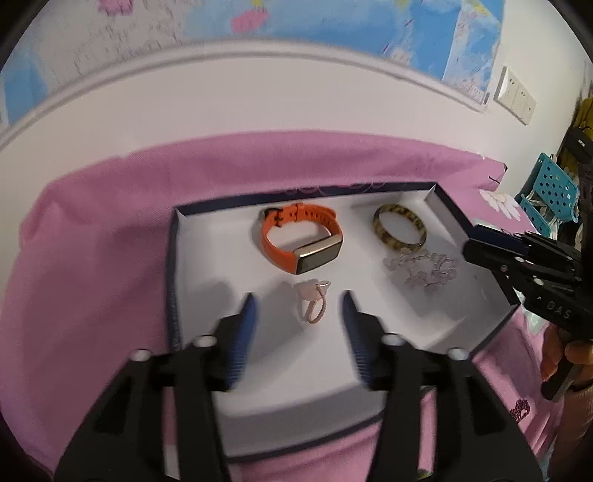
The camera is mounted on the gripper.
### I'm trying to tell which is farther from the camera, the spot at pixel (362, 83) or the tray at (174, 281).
the spot at pixel (362, 83)

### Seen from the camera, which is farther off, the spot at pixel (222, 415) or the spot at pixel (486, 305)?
the spot at pixel (486, 305)

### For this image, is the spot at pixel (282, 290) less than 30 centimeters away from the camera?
yes

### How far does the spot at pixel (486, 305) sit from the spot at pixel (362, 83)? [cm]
29.3 centimeters

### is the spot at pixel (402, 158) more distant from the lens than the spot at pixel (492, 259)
yes

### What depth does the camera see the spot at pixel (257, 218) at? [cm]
20.2 centimeters

